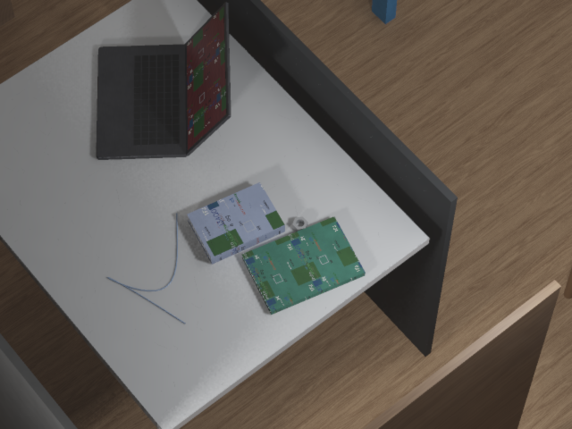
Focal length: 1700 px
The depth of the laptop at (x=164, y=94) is 4.22m.
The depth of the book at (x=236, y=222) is 4.01m.
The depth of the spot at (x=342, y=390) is 4.62m.
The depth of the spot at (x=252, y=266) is 3.97m.
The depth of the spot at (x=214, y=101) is 4.07m.
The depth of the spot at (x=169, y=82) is 4.23m.
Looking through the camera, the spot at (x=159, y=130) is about 4.16m away.
